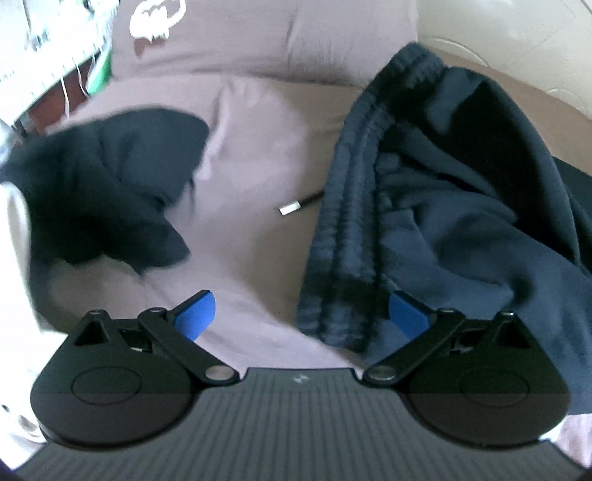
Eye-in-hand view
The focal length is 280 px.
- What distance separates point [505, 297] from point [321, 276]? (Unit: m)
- 0.154 m
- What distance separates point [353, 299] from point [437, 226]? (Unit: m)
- 0.104 m
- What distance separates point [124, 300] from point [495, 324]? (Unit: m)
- 0.253 m
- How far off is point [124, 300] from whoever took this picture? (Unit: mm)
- 200 mm
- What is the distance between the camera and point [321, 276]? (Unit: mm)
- 192 mm
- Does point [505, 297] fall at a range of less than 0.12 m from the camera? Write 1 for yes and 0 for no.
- 0
